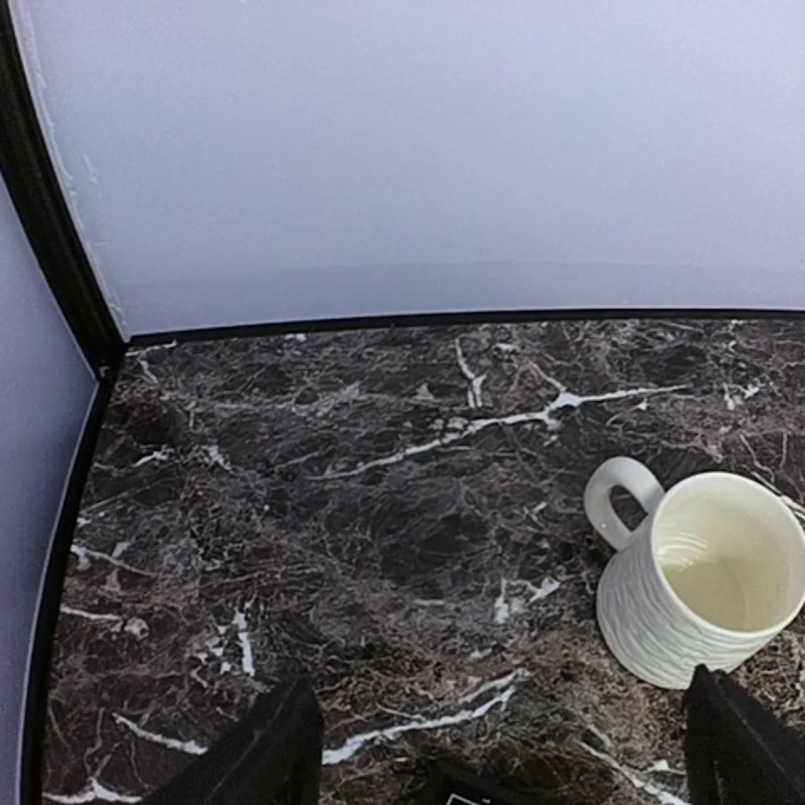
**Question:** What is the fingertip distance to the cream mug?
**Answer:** 0.266 m

